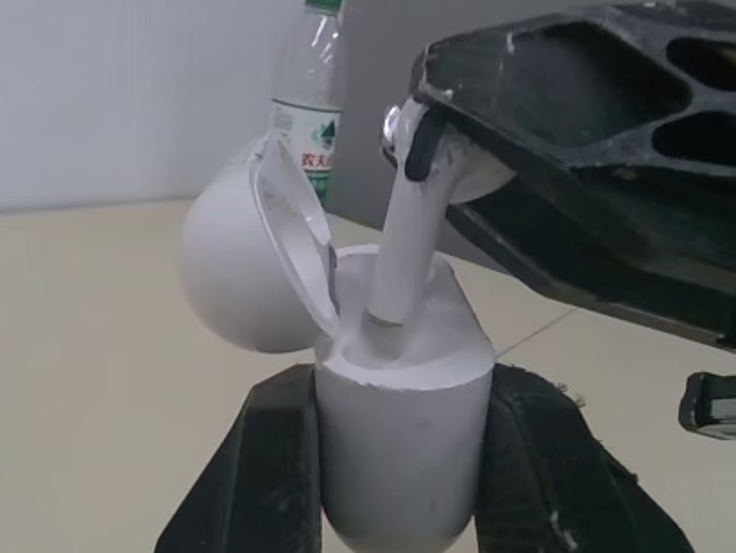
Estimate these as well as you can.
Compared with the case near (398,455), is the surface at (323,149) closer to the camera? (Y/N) N
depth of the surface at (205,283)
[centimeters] ~7.6 cm
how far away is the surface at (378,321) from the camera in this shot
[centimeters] ~7.8 cm
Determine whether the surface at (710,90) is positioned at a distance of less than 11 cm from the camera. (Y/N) Y
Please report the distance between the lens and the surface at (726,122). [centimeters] ~6.5 cm
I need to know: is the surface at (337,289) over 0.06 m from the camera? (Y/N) Y
